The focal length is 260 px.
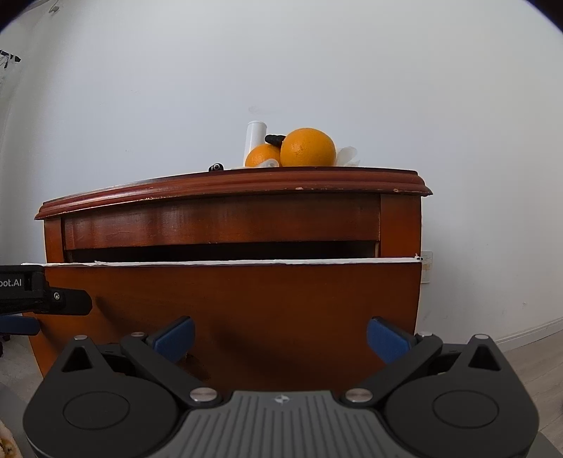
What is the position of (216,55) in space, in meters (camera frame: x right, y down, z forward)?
(-0.184, -0.537, 0.548)

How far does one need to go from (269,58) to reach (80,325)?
0.70m

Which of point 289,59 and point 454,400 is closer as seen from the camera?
point 454,400

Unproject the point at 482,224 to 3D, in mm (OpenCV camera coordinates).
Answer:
(572, -81, 590)

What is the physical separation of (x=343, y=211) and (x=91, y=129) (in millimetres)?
829

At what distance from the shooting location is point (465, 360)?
0.208 feet

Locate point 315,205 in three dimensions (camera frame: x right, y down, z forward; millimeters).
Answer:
(26, -38, 208)

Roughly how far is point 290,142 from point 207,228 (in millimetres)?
126

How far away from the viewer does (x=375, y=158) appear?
22.75 inches

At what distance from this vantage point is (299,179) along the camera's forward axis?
19.7 centimetres

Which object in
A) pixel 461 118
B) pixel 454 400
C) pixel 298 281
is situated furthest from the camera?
pixel 461 118

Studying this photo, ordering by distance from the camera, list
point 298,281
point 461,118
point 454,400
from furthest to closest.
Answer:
point 461,118, point 298,281, point 454,400

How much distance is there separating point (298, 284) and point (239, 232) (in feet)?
0.29

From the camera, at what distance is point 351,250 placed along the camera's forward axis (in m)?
0.22

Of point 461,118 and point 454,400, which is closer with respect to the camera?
point 454,400

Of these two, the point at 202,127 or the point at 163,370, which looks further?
the point at 202,127

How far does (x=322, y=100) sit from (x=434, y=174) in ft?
1.13

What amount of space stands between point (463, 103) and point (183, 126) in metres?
0.78

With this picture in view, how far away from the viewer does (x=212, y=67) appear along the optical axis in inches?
21.82

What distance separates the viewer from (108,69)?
1.831 ft

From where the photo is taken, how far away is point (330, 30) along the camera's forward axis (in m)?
0.52

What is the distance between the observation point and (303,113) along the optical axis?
1.856ft

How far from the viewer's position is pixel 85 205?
19.7cm
